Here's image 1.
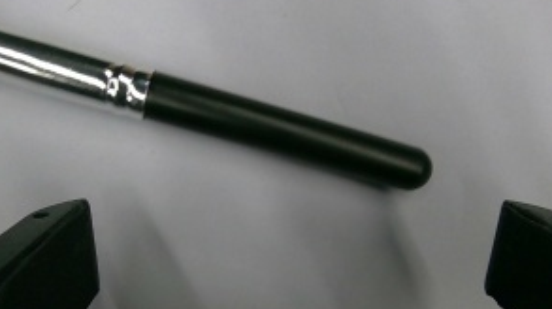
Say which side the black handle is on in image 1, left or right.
right
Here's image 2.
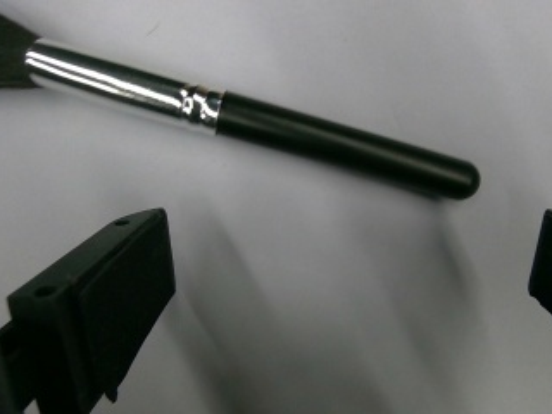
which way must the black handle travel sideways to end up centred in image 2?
left
